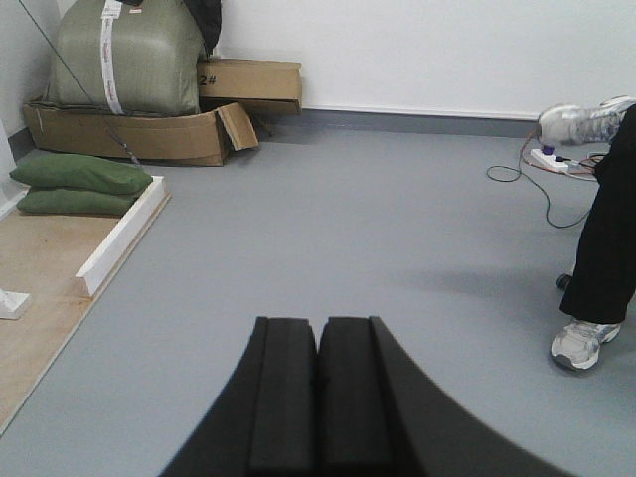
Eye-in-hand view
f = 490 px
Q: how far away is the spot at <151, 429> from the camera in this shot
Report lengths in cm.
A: 113.9 cm
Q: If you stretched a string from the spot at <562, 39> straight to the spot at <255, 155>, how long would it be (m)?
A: 1.594 m
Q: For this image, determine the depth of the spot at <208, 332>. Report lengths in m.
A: 1.410 m
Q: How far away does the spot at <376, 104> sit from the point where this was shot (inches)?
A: 105.9 in
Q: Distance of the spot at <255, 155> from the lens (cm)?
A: 246.7 cm
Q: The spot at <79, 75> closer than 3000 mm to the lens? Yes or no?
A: yes
